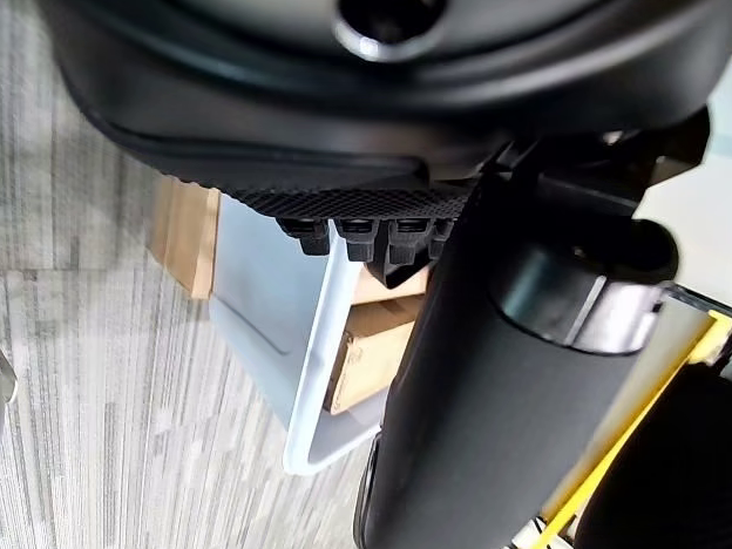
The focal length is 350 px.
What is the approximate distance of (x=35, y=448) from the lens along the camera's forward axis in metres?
0.66

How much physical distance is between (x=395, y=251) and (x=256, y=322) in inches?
12.96

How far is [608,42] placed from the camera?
0.115ft

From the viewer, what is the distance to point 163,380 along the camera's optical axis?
78.1 cm

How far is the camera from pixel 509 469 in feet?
0.20

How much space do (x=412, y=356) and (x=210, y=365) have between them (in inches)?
34.72

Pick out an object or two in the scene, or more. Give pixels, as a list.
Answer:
- box [310, 377]

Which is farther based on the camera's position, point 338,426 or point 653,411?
point 338,426

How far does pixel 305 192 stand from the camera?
9.0cm

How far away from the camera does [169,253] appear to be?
0.59 meters

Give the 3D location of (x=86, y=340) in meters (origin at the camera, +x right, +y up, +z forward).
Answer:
(-0.486, -0.117, 0.643)

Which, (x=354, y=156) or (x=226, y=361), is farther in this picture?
(x=226, y=361)

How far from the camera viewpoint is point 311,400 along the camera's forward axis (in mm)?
366

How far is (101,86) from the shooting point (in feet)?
0.15

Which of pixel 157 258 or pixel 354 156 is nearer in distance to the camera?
pixel 354 156

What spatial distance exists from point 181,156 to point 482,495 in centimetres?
7.7

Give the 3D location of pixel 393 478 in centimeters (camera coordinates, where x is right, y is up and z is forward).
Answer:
(0.6, -4.4, 7.4)

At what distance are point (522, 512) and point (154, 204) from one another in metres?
0.69
